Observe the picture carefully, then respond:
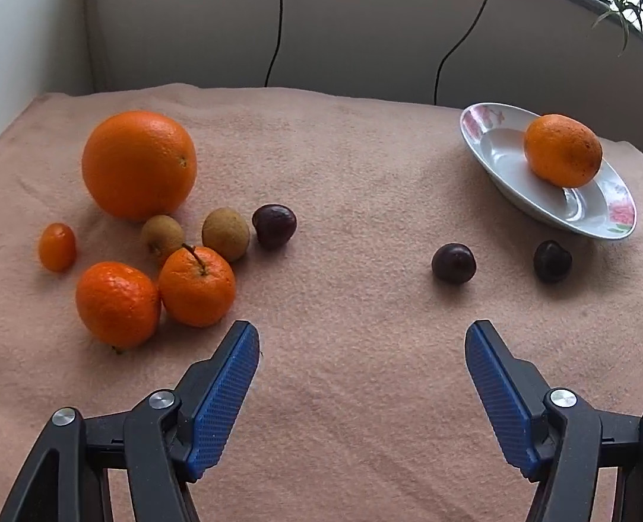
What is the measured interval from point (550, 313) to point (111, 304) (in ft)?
0.76

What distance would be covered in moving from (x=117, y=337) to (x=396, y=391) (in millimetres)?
124

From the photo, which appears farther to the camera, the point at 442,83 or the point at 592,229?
the point at 442,83

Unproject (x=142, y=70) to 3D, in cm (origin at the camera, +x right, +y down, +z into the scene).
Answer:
(-25.3, -25.0, 40.4)

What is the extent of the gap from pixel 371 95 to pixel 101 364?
1.504 feet

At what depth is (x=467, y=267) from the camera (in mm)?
188

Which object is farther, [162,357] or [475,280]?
[475,280]

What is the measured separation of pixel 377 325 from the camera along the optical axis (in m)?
0.18

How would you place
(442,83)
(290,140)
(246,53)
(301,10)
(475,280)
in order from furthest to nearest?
(442,83) → (246,53) → (301,10) → (290,140) → (475,280)

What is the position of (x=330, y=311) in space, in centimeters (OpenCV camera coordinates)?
(0.5, 2.5, 18.1)

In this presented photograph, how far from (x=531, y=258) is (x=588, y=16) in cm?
49.8

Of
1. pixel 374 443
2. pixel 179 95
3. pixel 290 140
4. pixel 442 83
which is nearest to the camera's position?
pixel 374 443

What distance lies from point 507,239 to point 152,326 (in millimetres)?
221

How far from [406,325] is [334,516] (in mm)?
100

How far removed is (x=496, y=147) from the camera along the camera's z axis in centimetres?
28.5

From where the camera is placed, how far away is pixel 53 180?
21.3cm

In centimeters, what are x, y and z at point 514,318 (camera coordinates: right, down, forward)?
(10.8, 3.5, 18.5)

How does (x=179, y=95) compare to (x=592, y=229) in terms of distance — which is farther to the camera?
(x=179, y=95)

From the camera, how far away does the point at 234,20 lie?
1.204 feet

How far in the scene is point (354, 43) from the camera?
0.40 meters

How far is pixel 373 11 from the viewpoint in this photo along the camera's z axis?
0.37 m

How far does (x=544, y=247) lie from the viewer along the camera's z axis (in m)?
0.20

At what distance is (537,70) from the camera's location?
0.45 meters
